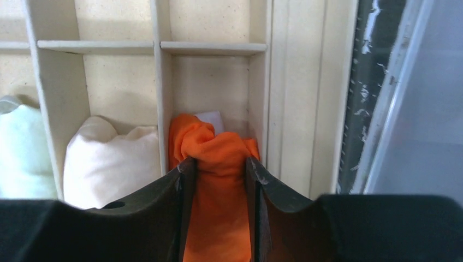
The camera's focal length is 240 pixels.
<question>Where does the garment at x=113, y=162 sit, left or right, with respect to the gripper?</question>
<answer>For the garment at x=113, y=162, it's left.</answer>
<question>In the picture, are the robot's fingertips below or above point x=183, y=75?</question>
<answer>The robot's fingertips appear below point x=183, y=75 in the picture.</answer>
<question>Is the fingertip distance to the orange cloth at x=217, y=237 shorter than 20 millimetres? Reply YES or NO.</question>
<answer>NO</answer>
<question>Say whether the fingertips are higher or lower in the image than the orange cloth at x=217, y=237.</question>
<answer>In the image, the fingertips appear higher than the orange cloth at x=217, y=237.</answer>
